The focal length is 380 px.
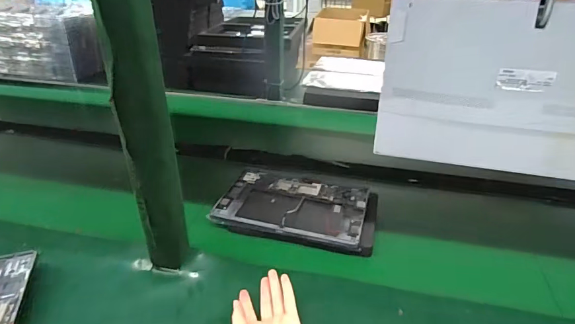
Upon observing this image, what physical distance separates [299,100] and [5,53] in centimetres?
93.5

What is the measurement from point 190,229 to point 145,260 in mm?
79

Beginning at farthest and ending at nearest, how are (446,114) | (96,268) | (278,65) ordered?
(278,65) → (446,114) → (96,268)

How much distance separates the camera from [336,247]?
23.44 inches

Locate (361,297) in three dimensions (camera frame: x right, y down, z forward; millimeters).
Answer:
(103, 187, 530)

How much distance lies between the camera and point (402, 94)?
0.684 m

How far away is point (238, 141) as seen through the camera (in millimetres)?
1205

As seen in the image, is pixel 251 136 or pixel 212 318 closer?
pixel 212 318

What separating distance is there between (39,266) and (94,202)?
1.406 meters

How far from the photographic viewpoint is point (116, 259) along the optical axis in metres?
0.567

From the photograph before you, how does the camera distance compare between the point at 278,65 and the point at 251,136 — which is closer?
the point at 278,65

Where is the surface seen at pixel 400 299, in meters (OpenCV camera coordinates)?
(0.155, 0.188, 0.526)

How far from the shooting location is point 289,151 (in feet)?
4.036

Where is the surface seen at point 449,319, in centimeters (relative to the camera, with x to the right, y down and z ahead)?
(21.2, 20.5, 50.2)

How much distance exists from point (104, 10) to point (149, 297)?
1.190 ft

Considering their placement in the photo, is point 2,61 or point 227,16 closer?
point 2,61

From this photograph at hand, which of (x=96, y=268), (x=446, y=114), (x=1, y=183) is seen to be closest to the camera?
(x=96, y=268)

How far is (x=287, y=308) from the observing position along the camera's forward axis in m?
0.469

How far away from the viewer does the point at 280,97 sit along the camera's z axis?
110.6cm

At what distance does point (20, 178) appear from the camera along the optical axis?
4.826 feet

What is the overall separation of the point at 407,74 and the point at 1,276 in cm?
68.7

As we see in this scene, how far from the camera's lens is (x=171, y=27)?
1.181 metres

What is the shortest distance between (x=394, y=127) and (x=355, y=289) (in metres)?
0.320
